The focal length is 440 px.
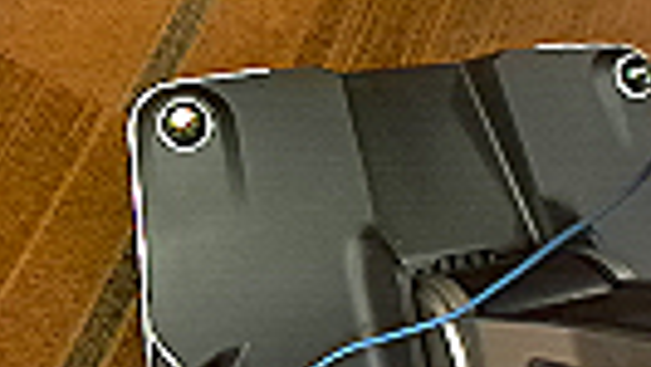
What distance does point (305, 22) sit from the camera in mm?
795

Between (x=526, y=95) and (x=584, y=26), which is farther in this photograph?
(x=584, y=26)

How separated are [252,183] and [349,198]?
0.324ft

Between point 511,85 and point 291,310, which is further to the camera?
point 511,85

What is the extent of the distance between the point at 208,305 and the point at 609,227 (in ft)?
1.451

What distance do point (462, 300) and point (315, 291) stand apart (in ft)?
0.436

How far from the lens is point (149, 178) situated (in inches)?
16.63

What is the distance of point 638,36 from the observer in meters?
0.967

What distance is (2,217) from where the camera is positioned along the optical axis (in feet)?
2.103

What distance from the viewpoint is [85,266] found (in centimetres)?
65.3

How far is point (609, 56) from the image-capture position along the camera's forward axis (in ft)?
1.853

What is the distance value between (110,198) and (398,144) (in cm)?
45.4

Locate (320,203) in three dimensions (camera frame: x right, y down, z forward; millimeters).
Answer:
(-5, 19, 442)

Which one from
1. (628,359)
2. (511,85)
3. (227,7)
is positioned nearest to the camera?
(628,359)

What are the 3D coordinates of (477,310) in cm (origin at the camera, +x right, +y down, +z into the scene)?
(11.5, 9.7, 34.5)

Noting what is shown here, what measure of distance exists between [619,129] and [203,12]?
2.116 ft

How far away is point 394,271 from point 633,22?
3.017ft

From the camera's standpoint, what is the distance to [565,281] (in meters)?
0.351

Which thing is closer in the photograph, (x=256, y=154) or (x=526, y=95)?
(x=256, y=154)

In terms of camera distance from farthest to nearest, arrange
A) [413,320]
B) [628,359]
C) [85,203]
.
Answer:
[85,203], [413,320], [628,359]

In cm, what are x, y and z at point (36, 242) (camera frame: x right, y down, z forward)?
(-43.0, 8.8, 64.5)

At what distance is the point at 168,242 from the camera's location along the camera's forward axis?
410mm

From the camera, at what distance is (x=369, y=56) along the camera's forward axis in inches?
32.00
